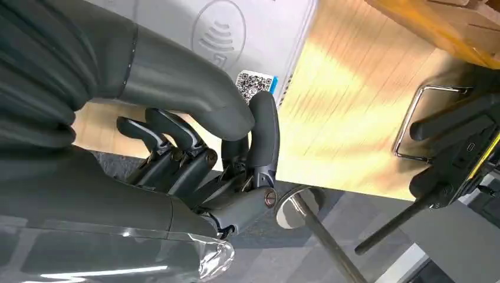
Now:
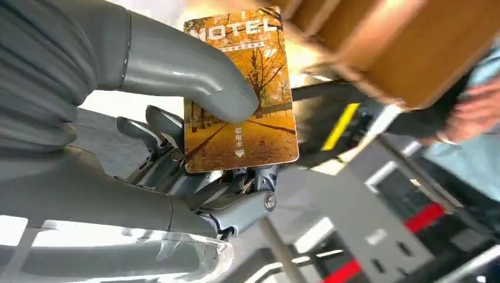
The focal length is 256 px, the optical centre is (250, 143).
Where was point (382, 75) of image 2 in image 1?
out of view
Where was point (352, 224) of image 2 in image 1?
[467, 264]
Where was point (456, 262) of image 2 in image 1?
out of view
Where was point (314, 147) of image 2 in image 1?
[449, 177]
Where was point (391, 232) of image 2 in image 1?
out of view
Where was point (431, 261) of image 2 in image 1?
out of view
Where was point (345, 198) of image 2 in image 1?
[447, 231]
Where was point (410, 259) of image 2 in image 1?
out of view
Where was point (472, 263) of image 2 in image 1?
out of view
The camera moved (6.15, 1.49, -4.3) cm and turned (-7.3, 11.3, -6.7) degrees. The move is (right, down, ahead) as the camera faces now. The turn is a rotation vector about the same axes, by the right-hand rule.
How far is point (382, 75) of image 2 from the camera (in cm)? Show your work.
Match in image 1: out of view, so can't triangulate
Depth: about 22.5 cm
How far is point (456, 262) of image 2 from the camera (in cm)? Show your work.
Match in image 1: out of view, so can't triangulate
Depth: about 73.4 cm
